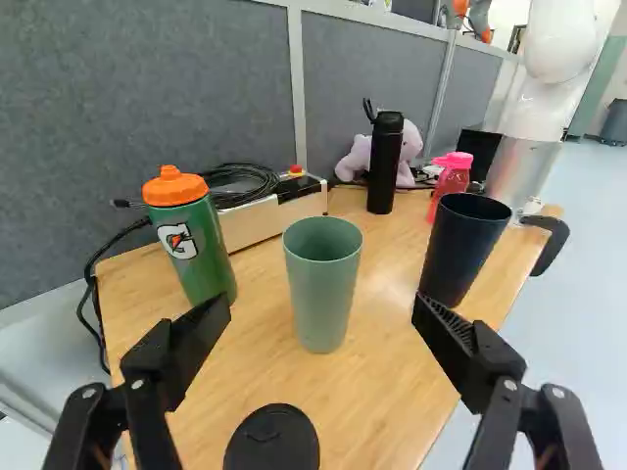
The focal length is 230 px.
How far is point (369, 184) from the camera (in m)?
0.629
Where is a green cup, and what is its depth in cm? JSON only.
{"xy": [321, 284], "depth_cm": 23.2}
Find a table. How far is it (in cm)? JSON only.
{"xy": [362, 402], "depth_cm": 26.6}
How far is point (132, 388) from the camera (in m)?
0.100
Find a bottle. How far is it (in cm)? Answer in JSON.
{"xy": [201, 249], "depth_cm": 30.0}
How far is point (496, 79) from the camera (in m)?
1.536
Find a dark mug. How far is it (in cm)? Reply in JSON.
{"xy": [459, 249], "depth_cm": 31.1}
